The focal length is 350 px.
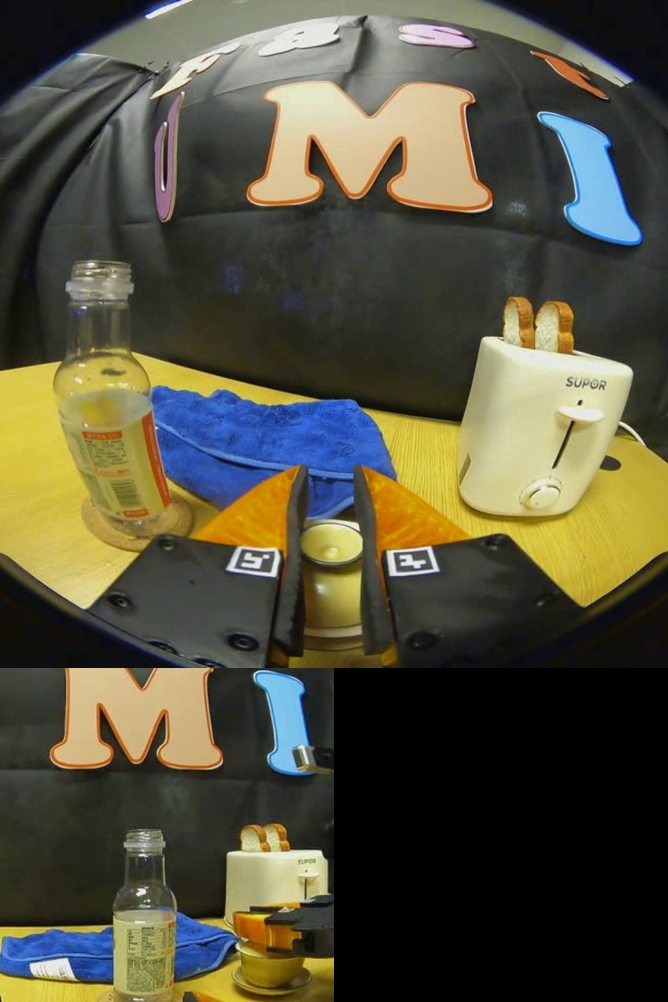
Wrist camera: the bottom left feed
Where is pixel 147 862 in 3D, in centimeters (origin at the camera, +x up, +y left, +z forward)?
(-2.8, 1.8, 32.0)

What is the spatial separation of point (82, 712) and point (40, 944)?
0.466 m

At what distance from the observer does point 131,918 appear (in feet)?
0.995

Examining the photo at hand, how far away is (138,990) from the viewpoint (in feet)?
0.974

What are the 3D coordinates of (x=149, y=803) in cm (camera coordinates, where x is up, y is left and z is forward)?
(6.7, 3.1, 64.7)

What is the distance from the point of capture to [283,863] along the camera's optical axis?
18.89 inches

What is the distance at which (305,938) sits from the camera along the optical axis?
0.767 feet

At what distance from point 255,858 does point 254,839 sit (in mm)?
65

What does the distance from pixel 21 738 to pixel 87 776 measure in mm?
151

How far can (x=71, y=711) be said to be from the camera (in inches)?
23.32

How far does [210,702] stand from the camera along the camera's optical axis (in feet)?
2.272

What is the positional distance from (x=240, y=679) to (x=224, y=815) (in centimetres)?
36.4

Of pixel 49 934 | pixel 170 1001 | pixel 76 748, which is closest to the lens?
pixel 170 1001

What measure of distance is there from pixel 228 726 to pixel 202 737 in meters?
0.076

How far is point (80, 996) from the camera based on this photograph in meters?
0.332

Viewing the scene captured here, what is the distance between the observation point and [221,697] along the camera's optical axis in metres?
0.702

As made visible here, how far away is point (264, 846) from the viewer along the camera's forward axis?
56.2 centimetres

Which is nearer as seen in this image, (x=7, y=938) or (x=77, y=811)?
(x=7, y=938)

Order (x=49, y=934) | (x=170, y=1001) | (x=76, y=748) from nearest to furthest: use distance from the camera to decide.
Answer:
1. (x=170, y=1001)
2. (x=49, y=934)
3. (x=76, y=748)

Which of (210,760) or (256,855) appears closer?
(256,855)

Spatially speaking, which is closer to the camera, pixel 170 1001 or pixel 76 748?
pixel 170 1001

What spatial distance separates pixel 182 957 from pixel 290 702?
68.0 centimetres

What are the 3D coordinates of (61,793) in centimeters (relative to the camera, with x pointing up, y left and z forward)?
(8.6, 19.0, 60.1)
